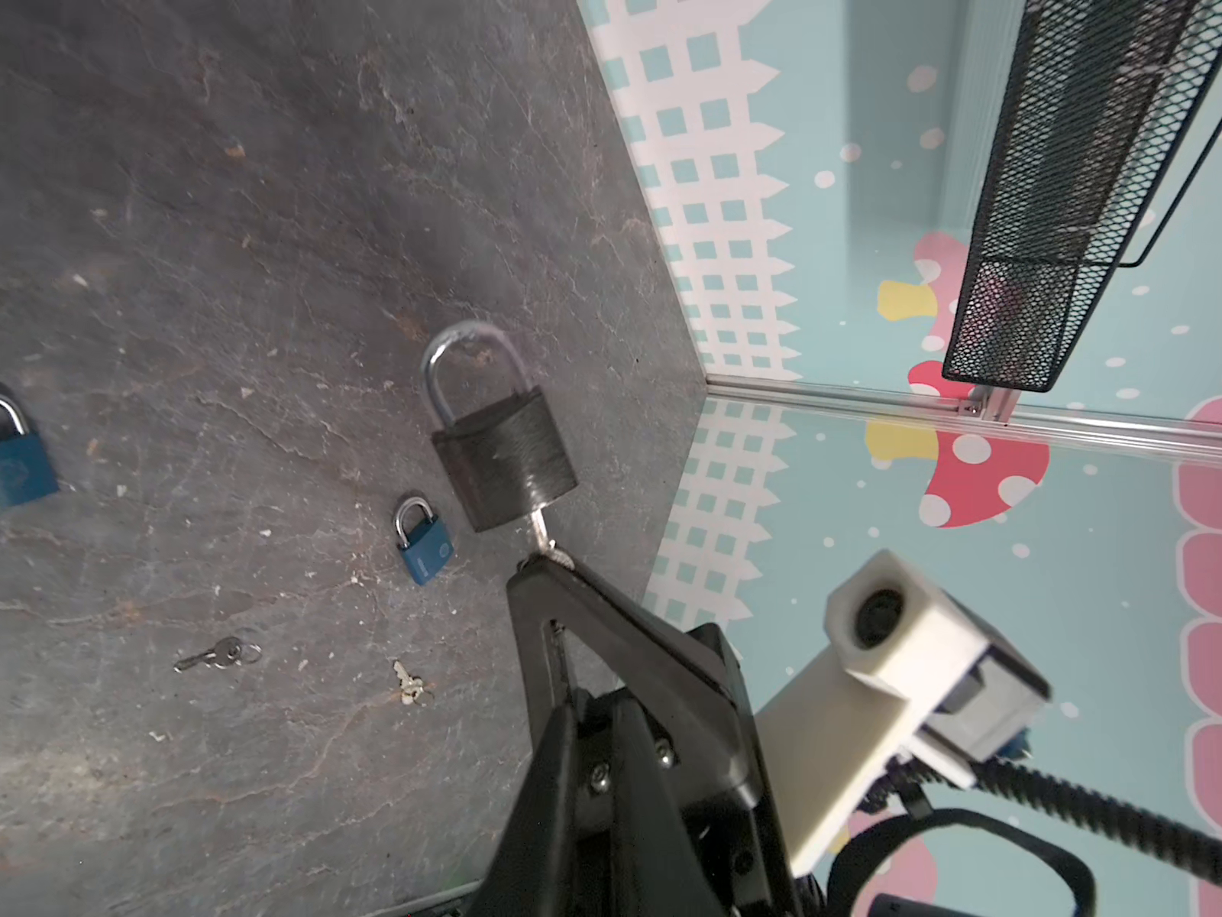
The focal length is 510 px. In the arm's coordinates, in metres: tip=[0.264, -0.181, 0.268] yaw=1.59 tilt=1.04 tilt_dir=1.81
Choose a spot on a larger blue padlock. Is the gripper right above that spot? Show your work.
Larger blue padlock: pixel (0, 468)
Spot straight below the gripper: (66, 482)
Error right in the picture ≈ -0.019 m
Error up in the picture ≈ 0.013 m
Picture right, in the arm's axes = (cos(yaw), sin(yaw)) = (cos(1.59), sin(1.59)) = (-0.019, 1.000)
Picture up, in the arm's axes = (-sin(yaw), cos(yaw)) = (-1.000, -0.019)
Move = error right · picture right + error up · picture up = -0.019 · (-0.019, 1.000) + 0.013 · (-1.000, -0.019) = (-0.013, -0.019) m
New position = tip + move = (0.264, -0.181) + (-0.013, -0.019) = (0.251, -0.200) m
Length of the move = √((-0.013)² + (-0.019)²) = 0.023 m
Lined up (within 0.02 m)? 0.023 ≥ 0.02, so no
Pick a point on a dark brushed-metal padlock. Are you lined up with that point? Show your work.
Dark brushed-metal padlock: pixel (504, 457)
Spot straight below the gripper: (66, 482)
Error right in the picture ≈ 0.033 m
Error up in the picture ≈ 0.035 m
Picture right, in the arm's axes = (cos(yaw), sin(yaw)) = (cos(1.59), sin(1.59)) = (-0.019, 1.000)
Picture up, in the arm's axes = (-sin(yaw), cos(yaw)) = (-1.000, -0.019)
Move = error right · picture right + error up · picture up = 0.033 · (-0.019, 1.000) + 0.035 · (-1.000, -0.019) = (-0.036, 0.032) m
New position = tip + move = (0.264, -0.181) + (-0.036, 0.032) = (0.228, -0.149) m
Length of the move = √((-0.036)² + 0.032²) = 0.048 m
Lined up (within 0.02 m)? 0.048 ≥ 0.02, so no
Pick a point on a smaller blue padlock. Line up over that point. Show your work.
Smaller blue padlock: pixel (422, 539)
Spot straight below the gripper: (66, 482)
Error right in the picture ≈ 0.170 m
Error up in the picture ≈ -0.092 m
Picture right, in the arm's axes = (cos(yaw), sin(yaw)) = (cos(1.59), sin(1.59)) = (-0.019, 1.000)
Picture up, in the arm's axes = (-sin(yaw), cos(yaw)) = (-1.000, -0.019)
Move = error right · picture right + error up · picture up = 0.170 · (-0.019, 1.000) + (-0.092) · (-1.000, -0.019) = (0.089, 0.172) m
New position = tip + move = (0.264, -0.181) + (0.089, 0.172) = (0.353, -0.009) m
Length of the move = √(0.089² + 0.172²) = 0.194 m
Lined up before the move (within 0.02 m)? 0.194 ≥ 0.02, so no
